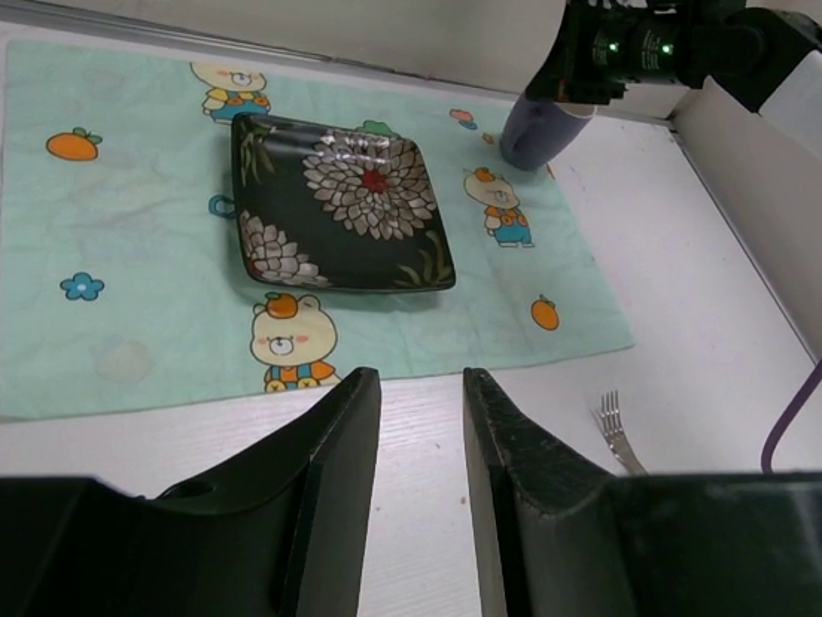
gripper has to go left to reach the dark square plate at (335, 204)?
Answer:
yes
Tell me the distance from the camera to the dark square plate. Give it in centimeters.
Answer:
54.7 centimetres
